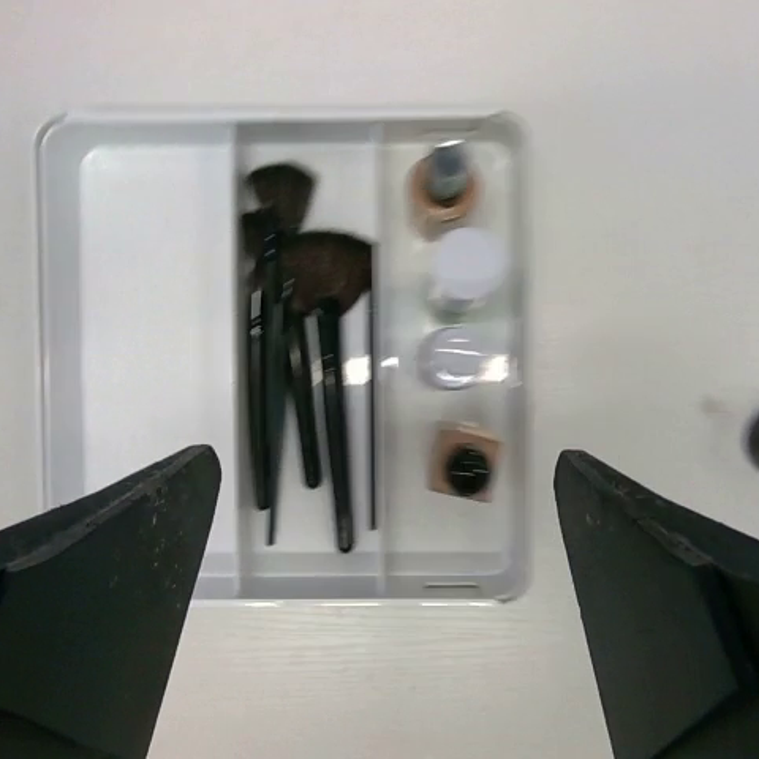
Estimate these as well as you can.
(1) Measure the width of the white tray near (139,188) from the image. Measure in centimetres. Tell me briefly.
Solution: Close to 28.1 cm.
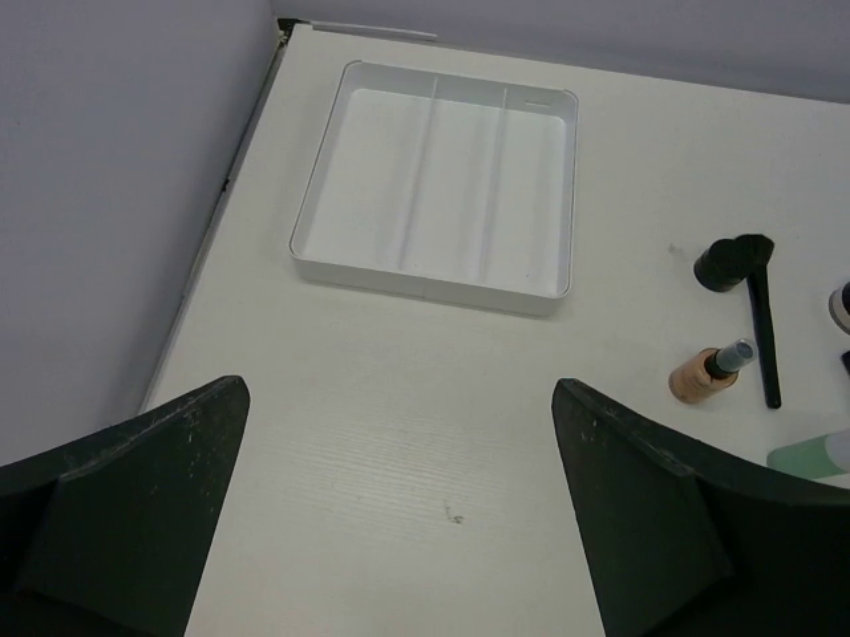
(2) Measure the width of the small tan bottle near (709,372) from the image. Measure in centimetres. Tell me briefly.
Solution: Close to 3.5 cm.
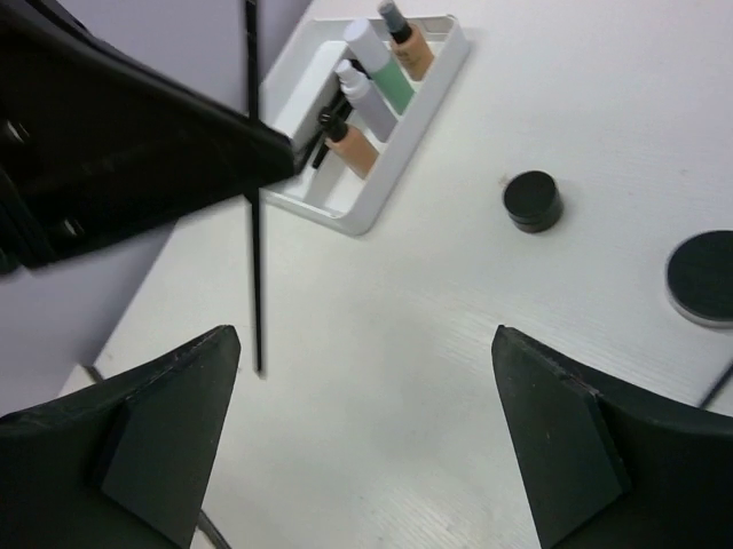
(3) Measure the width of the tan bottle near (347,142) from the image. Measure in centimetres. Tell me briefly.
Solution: Close to 3.1 cm.
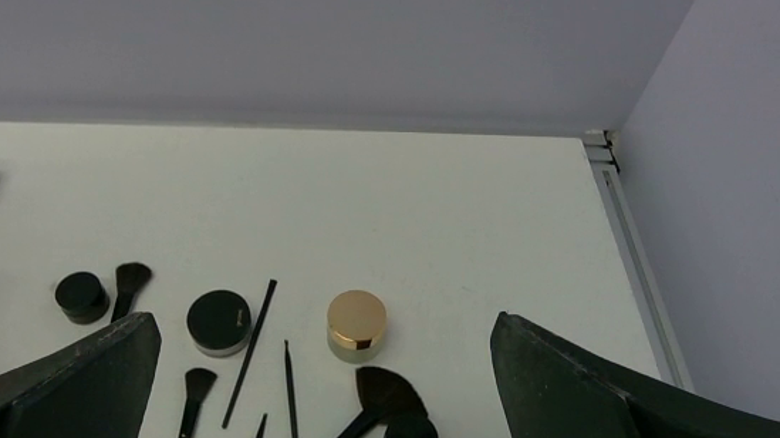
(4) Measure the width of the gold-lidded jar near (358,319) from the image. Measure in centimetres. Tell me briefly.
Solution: Close to 5.3 cm.
